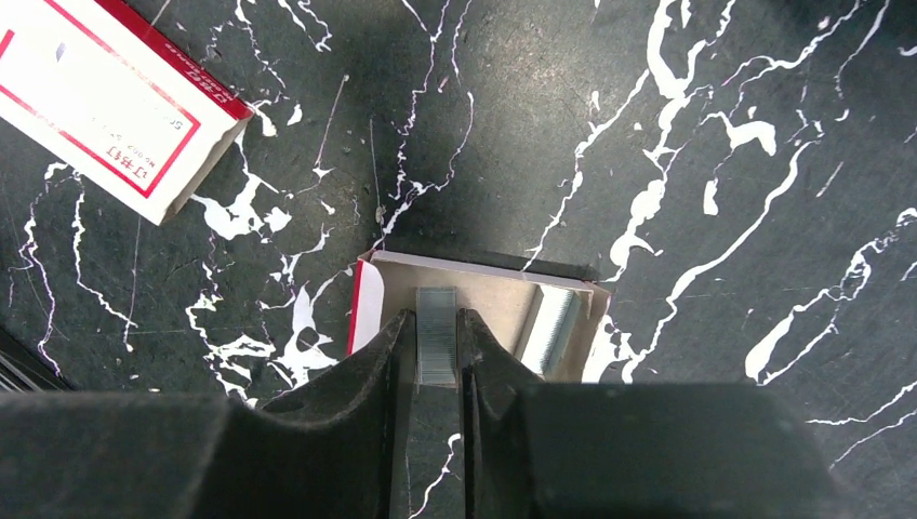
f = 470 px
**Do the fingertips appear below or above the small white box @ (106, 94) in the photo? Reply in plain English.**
In the photo, the fingertips are below the small white box @ (106, 94).

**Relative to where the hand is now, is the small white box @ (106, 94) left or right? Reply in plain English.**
In this image, the small white box @ (106, 94) sits on the gripper's left.

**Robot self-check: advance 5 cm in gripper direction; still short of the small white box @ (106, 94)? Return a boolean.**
false

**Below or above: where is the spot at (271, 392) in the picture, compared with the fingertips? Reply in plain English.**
The spot at (271, 392) appears below the fingertips in the picture.

